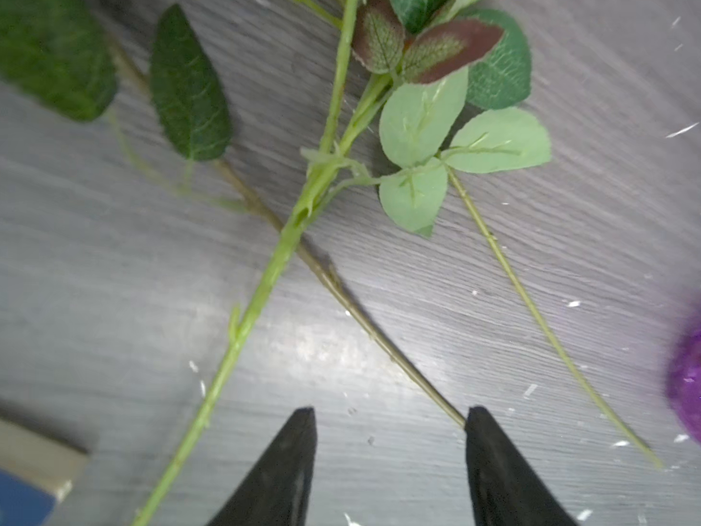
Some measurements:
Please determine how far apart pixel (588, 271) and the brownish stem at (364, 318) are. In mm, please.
140 millimetres.
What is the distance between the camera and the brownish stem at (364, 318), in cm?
15.6 centimetres.
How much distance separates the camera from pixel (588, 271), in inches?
7.1 inches.
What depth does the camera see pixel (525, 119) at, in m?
0.119 metres.
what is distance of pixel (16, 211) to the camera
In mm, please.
121 millimetres.
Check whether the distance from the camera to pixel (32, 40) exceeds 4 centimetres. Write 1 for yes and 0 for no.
1
